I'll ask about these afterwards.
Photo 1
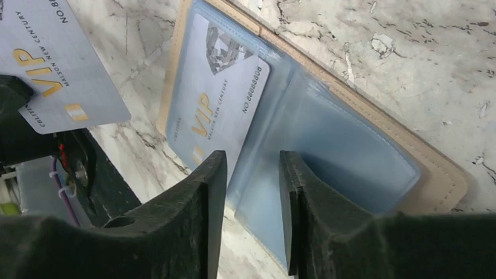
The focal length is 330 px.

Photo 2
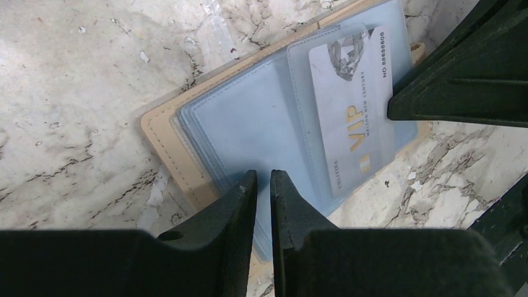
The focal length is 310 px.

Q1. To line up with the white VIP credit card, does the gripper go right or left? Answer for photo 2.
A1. Right

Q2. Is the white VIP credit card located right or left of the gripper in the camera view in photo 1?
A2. Left

